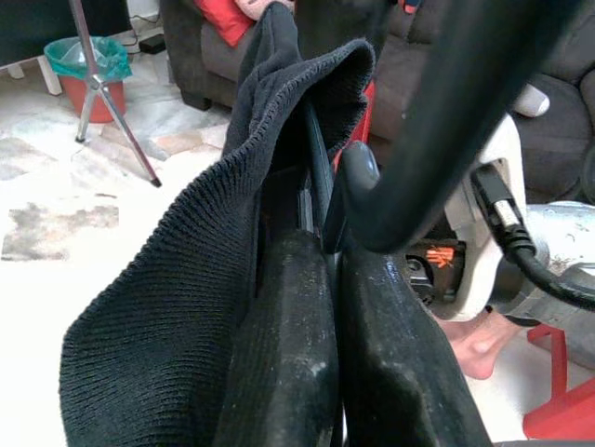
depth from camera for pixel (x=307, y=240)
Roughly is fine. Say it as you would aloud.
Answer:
Seven centimetres.
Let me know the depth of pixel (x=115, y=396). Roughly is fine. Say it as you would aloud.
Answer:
Eight centimetres.
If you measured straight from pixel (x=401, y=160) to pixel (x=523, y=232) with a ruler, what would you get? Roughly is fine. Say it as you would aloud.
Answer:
Eleven centimetres.
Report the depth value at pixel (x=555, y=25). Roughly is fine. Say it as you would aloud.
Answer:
Four centimetres.
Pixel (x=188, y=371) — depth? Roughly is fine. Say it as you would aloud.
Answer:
Nine centimetres.
